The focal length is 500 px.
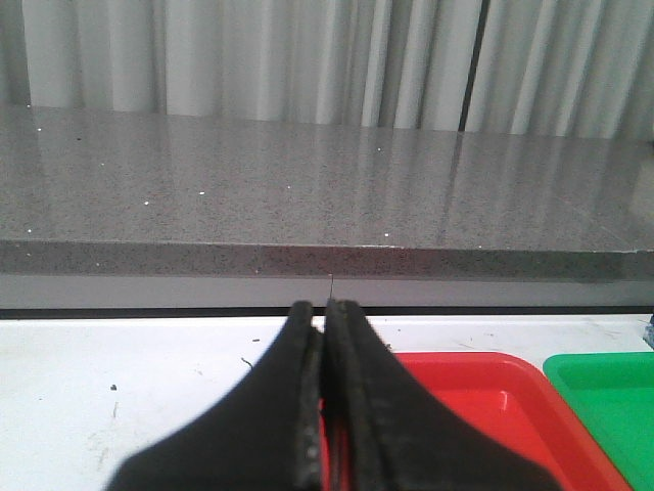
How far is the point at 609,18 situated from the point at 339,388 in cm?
139.4

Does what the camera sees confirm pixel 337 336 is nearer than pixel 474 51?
Yes

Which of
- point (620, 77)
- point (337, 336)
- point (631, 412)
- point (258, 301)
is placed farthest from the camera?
point (620, 77)

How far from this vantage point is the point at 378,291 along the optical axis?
0.61 meters

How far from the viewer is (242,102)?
1163mm

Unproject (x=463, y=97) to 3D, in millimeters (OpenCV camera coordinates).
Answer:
(327, -301, 1214)

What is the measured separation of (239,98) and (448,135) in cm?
49.6

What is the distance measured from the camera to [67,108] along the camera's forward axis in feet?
3.62

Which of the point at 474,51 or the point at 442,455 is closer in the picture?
the point at 442,455

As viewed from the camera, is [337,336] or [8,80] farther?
[8,80]

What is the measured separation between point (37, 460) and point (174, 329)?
0.19 meters

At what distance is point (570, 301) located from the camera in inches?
25.54

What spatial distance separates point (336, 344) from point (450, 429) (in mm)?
36

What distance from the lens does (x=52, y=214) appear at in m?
0.58

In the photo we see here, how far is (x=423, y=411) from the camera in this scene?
74 millimetres

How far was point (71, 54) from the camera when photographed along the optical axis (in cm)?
106.6

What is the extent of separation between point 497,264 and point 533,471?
22.40 inches

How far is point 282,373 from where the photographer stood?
0.09m

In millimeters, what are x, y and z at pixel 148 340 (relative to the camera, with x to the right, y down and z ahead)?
(-191, 125, 537)

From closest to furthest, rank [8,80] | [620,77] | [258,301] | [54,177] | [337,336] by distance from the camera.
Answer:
[337,336] < [258,301] < [54,177] < [8,80] < [620,77]

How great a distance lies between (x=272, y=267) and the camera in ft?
1.86

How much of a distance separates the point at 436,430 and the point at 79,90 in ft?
4.00

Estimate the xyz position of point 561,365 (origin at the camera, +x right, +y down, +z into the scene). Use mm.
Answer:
(231, 141, 500)
